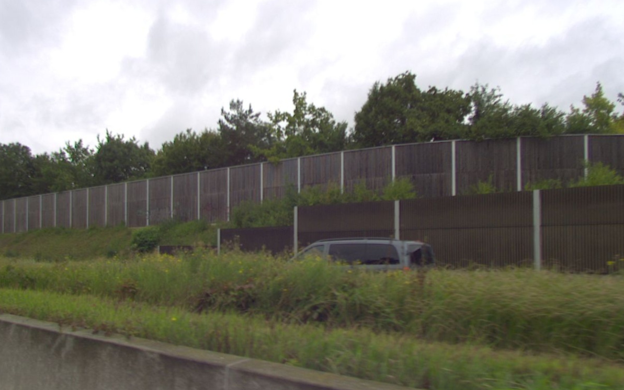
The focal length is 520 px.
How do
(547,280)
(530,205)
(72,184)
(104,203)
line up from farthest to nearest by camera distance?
(72,184) > (104,203) > (530,205) > (547,280)

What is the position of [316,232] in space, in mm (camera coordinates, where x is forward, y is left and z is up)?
(27413, -187, -1933)

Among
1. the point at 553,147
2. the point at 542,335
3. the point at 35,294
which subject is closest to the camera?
the point at 542,335

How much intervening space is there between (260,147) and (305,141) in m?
4.60

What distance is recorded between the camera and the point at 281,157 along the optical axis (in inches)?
1742

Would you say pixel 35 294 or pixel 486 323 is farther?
pixel 35 294

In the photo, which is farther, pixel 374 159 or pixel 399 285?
pixel 374 159

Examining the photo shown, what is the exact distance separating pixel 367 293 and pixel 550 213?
63.1 ft

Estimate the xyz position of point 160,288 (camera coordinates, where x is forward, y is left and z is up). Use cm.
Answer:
(572, 172, -103)

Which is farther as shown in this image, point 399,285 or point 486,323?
point 399,285

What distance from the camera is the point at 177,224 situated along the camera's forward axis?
49367 millimetres

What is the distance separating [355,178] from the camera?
128 feet

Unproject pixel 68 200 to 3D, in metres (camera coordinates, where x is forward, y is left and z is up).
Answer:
(63.25, 30.67, -0.62)

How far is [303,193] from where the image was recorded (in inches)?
1505

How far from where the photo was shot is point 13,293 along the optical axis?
22.8 feet

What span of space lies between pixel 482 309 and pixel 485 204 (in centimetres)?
1999

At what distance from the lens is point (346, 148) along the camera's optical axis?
43947 mm

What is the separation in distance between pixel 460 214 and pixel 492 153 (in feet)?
47.0

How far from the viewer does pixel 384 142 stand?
3843 centimetres

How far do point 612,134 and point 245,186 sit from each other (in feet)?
89.2

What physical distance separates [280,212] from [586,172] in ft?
66.4

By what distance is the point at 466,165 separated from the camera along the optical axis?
119 feet

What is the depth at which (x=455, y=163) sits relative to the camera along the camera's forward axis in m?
36.4
